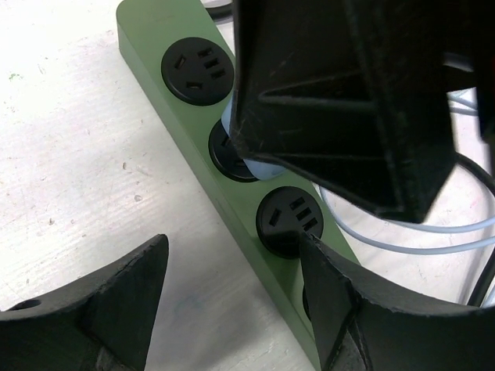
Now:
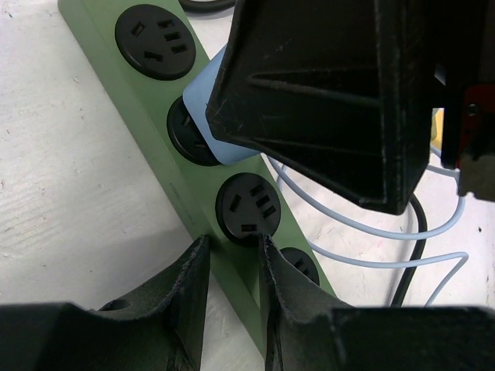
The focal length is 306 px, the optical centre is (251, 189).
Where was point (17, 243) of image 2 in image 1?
[150, 165]
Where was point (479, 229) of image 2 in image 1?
out of view
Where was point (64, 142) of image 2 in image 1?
hidden
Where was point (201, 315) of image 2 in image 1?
on the gripper
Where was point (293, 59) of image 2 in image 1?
moved
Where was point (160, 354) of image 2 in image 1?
on the gripper
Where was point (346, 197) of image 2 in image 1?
on the gripper
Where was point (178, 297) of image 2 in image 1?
on the gripper
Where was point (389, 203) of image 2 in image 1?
on the gripper
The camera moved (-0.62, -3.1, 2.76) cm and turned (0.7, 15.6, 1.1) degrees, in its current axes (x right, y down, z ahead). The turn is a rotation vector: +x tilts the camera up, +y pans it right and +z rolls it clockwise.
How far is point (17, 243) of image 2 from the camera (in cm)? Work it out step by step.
Same point in image 1: (150, 165)
Lens distortion: small
Corrected for the turn = (150, 165) rotated by (-0.7, -15.6, -1.1) degrees = (45, 169)
Disparity in y = 169 - 243 = -74 px
Pixels from centre = 169 - 189 = -20 px
Depth = (focal length · move down - pixels from centre · move ahead) / disparity = (306 · (-3.1) - (-20) · 2.76) / (-74) = (-948.6 - (-55.2)) / (-74) = -893.4 / (-74) = 12.1 cm
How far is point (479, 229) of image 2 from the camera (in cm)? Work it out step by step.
Same point in image 1: out of view, so can't triangulate
Depth ≈ 34.4 cm
